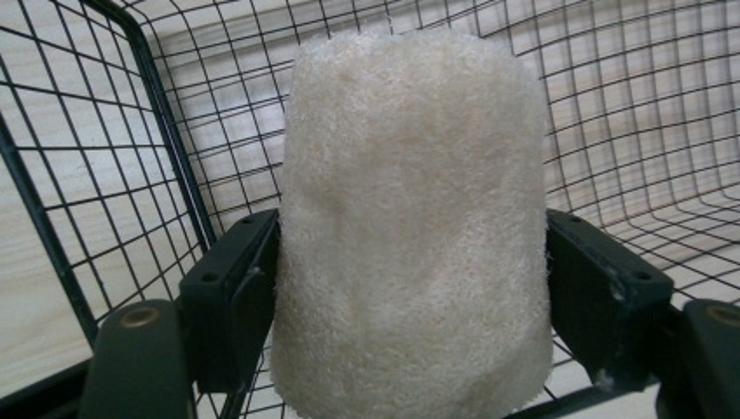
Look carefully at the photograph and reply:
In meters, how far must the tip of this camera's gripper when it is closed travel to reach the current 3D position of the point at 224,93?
0.098

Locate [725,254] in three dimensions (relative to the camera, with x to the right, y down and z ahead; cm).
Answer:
(18.8, 2.4, 19.8)

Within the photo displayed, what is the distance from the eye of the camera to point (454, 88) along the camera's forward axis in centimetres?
7.1

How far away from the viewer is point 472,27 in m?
0.163

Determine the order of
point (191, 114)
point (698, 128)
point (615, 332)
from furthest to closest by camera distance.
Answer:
point (698, 128)
point (191, 114)
point (615, 332)

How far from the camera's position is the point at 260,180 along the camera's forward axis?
16.1 centimetres

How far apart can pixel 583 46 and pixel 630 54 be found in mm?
25

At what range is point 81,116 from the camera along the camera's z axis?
0.150 m

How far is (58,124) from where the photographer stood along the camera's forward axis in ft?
0.489

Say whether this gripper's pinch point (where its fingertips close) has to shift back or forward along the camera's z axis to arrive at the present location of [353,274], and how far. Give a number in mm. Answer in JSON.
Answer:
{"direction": "back", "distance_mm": 39}

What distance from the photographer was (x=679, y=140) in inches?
7.28

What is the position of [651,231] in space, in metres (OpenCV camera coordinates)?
(0.144, 0.011, 0.190)

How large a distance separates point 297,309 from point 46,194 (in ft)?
0.458

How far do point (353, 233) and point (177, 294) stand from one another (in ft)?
0.411

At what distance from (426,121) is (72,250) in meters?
0.164

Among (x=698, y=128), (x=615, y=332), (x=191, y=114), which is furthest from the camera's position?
(x=698, y=128)

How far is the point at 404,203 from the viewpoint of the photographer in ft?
0.237

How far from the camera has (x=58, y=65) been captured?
0.479 feet

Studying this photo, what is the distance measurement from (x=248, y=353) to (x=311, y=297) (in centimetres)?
1.6

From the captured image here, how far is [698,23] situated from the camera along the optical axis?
177 mm

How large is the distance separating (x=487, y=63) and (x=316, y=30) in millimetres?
104

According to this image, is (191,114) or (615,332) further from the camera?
(191,114)

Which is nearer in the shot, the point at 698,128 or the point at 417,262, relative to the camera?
the point at 417,262

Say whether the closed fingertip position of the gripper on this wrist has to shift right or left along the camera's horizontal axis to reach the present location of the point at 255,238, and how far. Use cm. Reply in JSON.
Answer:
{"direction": "left", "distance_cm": 3.5}

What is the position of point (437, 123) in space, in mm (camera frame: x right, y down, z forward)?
(13, -16, 71)

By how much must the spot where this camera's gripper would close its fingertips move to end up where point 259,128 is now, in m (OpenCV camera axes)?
(-0.056, -0.040, 0.046)
